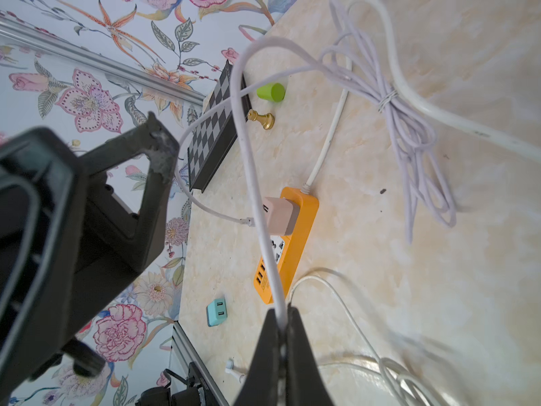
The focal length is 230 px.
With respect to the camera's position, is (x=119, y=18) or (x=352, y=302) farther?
(x=119, y=18)

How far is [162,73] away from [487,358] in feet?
2.948

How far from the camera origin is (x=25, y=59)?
60.2 centimetres

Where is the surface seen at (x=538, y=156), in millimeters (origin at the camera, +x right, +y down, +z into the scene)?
(180, -29, 142)

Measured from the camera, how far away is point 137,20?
1.733 ft

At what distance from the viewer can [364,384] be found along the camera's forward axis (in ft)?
0.760

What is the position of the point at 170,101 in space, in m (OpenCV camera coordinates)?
(-0.347, -0.331, 0.799)

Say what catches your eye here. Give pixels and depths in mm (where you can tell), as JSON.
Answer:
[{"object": "pink USB adapter", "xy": [278, 220], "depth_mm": 280}, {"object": "orange power strip", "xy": [289, 242], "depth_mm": 305}, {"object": "lavender cable", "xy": [245, 140]}]

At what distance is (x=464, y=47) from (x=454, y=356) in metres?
0.239

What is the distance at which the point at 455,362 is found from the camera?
0.173 metres

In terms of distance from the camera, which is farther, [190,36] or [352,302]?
[190,36]

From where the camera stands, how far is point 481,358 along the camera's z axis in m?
0.161

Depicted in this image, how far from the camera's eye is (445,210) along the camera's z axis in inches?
7.29

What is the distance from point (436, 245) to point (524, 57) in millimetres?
145

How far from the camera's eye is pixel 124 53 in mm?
647

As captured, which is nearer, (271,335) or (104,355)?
(271,335)

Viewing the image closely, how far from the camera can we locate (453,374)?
0.173 meters

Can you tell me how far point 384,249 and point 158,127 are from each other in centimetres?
22.0
